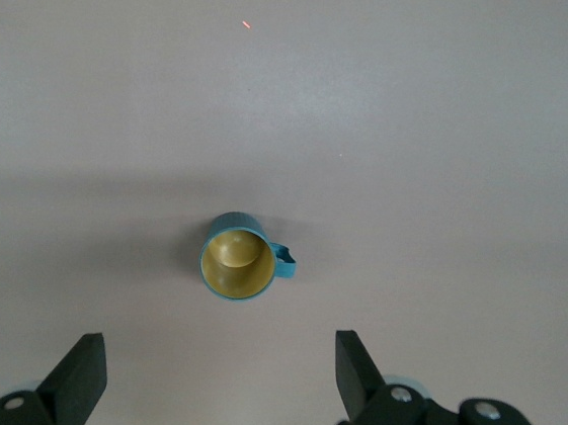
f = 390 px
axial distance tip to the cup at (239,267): 13 in
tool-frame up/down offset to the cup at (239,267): down by 3 in
